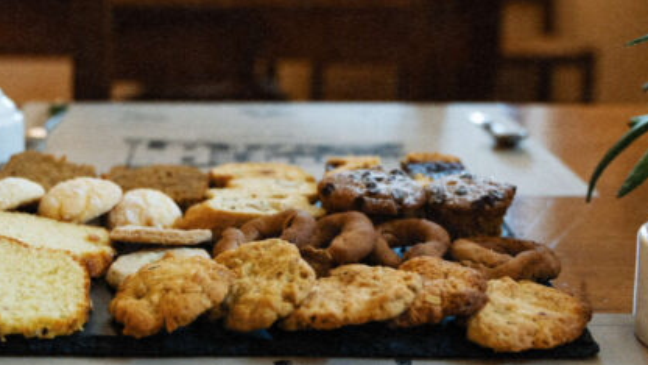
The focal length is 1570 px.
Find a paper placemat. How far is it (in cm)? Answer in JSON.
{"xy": [296, 136], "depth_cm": 102.7}
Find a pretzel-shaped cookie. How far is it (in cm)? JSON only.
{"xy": [507, 258], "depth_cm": 72.1}
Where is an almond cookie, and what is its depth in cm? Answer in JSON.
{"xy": [355, 298], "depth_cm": 66.2}
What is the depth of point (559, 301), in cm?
67.6
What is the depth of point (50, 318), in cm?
65.6
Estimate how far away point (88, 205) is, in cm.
78.8
